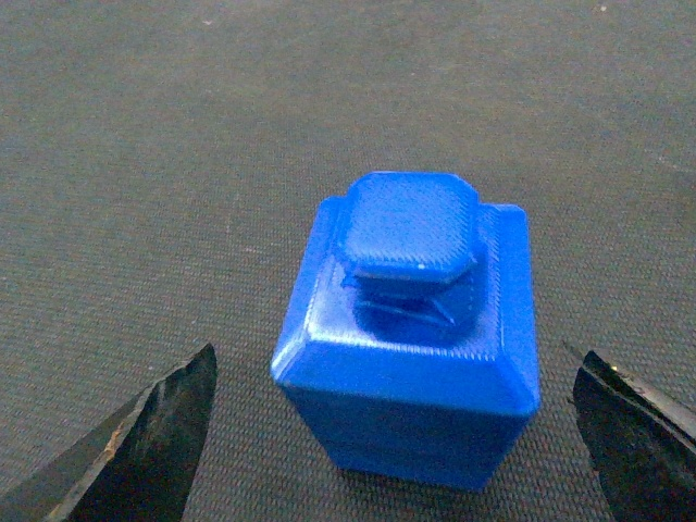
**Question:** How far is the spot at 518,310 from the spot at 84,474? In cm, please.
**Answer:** 7cm

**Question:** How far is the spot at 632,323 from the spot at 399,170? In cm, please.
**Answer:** 12cm

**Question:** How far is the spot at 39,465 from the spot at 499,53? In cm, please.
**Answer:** 31cm

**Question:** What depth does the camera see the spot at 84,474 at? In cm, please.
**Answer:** 6cm

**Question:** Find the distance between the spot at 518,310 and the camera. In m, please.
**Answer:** 0.08m

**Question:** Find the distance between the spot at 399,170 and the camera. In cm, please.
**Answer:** 21cm

